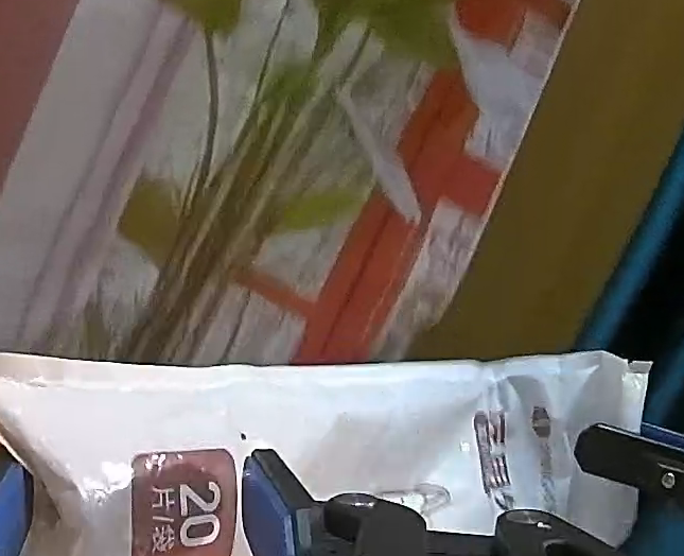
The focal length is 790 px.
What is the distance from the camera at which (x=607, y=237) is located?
2.566 ft

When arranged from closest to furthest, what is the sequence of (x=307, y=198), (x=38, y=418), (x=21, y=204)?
(x=38, y=418) → (x=21, y=204) → (x=307, y=198)

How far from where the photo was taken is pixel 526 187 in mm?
680

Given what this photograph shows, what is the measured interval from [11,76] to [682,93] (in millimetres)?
641

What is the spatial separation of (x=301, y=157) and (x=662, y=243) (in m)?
0.444

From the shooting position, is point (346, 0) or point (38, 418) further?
point (346, 0)

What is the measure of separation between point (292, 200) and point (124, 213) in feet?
0.413

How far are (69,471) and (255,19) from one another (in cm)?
40.3

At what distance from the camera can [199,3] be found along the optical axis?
1.488 ft

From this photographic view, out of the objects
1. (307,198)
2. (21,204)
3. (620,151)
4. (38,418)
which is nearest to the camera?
(38,418)

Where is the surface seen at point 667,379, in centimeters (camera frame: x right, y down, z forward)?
(36.1, 10.6, 80.4)

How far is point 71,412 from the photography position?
139 millimetres

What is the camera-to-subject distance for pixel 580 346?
0.842 m

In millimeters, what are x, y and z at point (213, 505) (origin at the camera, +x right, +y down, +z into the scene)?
(-23, 44, 145)

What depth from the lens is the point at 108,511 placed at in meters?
0.130

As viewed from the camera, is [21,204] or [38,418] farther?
[21,204]

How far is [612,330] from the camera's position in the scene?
82.4 centimetres

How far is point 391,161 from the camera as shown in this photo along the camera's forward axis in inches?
23.34

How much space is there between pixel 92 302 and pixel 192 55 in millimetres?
188

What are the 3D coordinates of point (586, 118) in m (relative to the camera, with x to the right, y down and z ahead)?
(0.227, -0.139, 0.682)

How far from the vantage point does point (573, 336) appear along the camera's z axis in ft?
2.775

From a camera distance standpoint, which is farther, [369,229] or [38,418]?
[369,229]

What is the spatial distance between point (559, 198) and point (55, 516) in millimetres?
647
